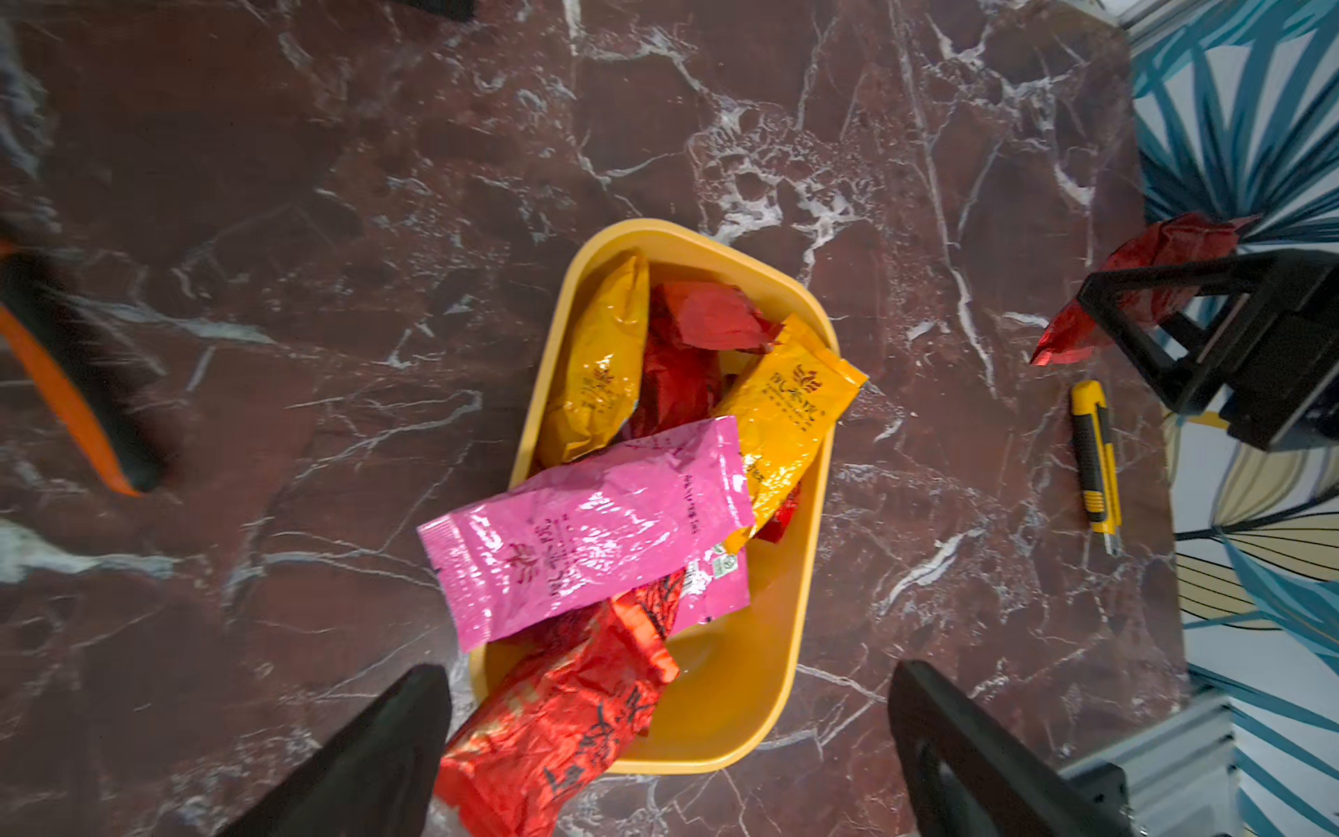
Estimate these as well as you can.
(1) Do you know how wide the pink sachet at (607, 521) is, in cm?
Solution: roughly 5.5 centimetres
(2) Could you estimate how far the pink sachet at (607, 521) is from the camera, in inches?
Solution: roughly 7.5 inches
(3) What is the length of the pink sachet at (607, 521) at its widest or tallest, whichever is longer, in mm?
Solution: roughly 136 millimetres
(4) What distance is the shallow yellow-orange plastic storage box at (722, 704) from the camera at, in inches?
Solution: roughly 10.3 inches
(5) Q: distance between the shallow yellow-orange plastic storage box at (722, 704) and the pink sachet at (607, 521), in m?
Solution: roughly 0.143 metres
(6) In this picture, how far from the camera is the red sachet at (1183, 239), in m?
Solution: roughly 0.237 metres
